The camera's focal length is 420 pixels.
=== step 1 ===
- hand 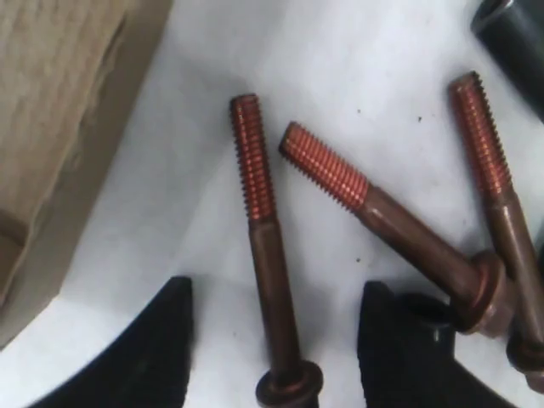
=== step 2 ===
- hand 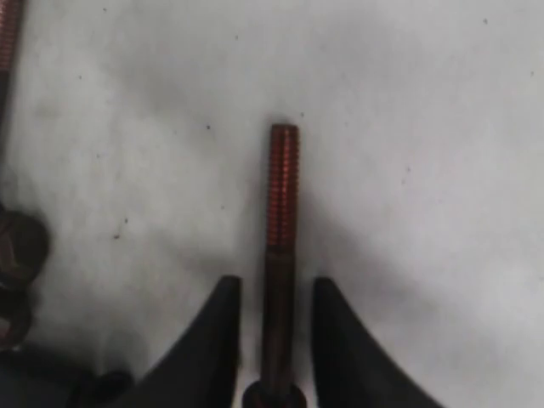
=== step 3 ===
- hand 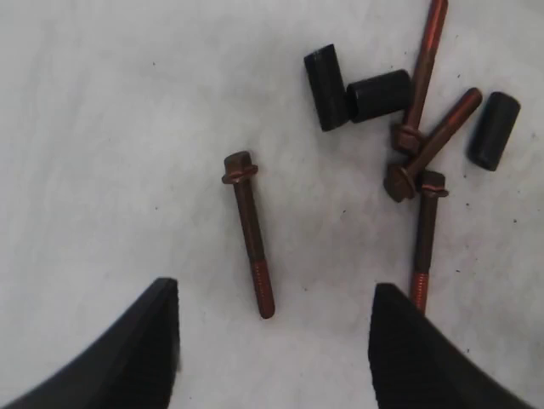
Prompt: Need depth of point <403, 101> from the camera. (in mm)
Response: About 199 mm

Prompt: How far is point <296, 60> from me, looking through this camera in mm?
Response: About 210 mm

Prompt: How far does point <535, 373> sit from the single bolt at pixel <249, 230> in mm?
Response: About 198 mm

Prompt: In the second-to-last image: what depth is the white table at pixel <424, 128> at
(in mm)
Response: About 115 mm

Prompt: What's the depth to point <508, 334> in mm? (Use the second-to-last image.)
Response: About 122 mm

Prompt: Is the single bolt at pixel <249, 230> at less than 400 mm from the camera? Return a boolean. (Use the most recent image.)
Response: True

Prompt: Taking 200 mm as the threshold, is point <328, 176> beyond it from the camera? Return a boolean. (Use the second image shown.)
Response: False

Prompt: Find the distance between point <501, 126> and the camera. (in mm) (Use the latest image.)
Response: About 211 mm

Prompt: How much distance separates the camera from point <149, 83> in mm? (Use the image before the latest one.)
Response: About 124 mm

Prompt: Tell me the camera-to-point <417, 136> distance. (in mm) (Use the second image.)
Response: About 116 mm

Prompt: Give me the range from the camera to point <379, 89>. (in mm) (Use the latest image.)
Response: About 195 mm

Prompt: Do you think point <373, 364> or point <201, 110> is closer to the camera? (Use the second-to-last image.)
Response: Point <373, 364>

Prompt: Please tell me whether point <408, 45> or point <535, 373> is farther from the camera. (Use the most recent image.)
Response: Point <535, 373>

